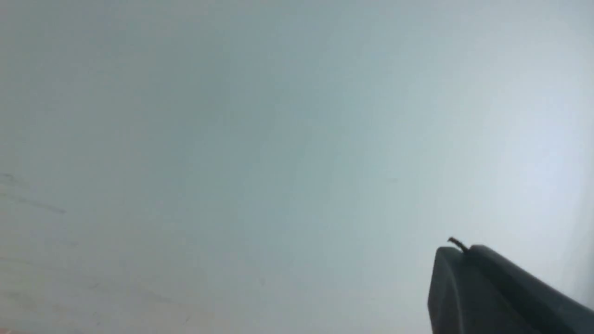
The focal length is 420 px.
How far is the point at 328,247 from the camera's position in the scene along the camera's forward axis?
679 mm

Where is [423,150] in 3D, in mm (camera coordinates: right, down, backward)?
(199, -35, -676)

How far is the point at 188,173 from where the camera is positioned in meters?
0.619

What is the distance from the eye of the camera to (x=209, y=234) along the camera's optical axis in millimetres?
641

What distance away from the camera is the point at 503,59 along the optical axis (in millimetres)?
673

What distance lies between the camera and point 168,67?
0.589 m

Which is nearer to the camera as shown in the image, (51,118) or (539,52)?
(51,118)

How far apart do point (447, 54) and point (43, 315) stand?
0.728 metres

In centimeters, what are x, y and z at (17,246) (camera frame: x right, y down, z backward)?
(-40.3, 10.5, -60.0)

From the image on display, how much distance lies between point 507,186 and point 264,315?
1.515 ft

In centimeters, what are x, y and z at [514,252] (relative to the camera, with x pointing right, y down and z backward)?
(37.7, 14.1, -73.9)

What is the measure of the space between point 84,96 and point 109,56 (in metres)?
0.064

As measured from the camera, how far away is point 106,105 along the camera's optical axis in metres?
0.584

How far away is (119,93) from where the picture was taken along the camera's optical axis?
0.584m

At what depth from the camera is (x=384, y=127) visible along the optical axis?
25.94 inches

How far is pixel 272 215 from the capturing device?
2.141 ft

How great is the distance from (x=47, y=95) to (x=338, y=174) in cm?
42.6

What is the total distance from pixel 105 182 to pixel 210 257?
0.618 ft

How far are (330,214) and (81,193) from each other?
368 mm
